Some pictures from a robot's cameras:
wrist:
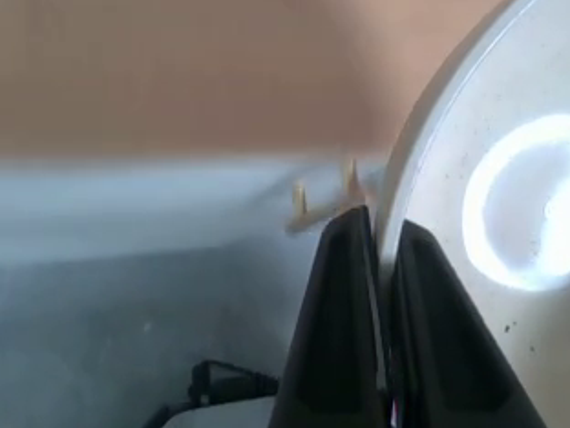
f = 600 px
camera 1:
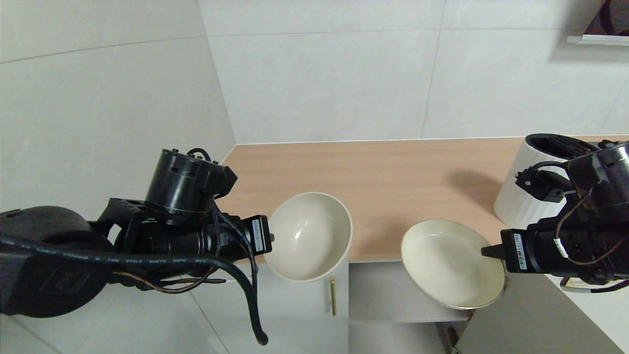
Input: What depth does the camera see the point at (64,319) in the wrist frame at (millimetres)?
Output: approx. 880 millimetres
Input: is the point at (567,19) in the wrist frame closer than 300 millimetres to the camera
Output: yes
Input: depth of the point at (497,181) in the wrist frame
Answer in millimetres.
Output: approx. 155 millimetres
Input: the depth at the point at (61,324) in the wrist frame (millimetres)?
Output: approx. 878 millimetres
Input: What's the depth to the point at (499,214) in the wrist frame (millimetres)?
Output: approx. 158 millimetres
